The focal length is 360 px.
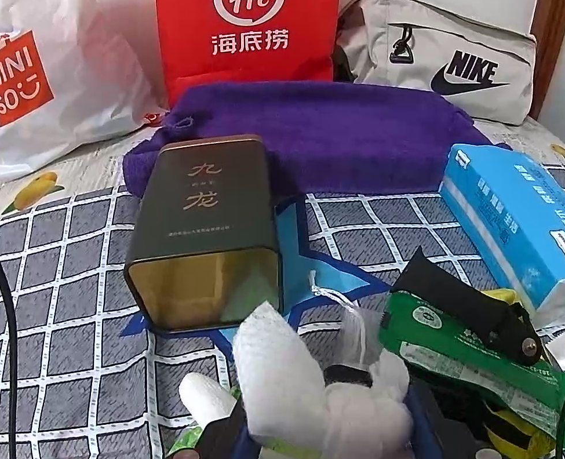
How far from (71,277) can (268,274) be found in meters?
0.160

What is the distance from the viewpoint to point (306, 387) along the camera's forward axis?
0.097m

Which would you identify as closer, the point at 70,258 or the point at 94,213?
the point at 70,258

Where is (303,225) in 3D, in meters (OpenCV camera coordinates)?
(0.016, -0.003, 0.266)

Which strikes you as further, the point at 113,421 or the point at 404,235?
the point at 404,235

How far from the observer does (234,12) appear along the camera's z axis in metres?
0.382

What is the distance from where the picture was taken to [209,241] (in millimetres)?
167

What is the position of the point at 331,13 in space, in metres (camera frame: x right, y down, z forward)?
(0.051, -0.286, 0.402)

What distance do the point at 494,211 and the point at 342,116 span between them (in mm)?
251

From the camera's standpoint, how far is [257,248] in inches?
6.53

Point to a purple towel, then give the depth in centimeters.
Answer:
(319,135), 37.9 centimeters

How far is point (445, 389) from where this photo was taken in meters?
0.131

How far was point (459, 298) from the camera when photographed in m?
0.167

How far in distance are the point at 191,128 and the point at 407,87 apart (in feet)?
0.987

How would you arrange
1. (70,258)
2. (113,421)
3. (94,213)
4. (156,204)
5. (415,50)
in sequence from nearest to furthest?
(113,421) → (156,204) → (70,258) → (94,213) → (415,50)

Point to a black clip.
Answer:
(481, 303)

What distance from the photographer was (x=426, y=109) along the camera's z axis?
43.3cm

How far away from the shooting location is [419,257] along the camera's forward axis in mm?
185

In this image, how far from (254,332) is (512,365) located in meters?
0.131
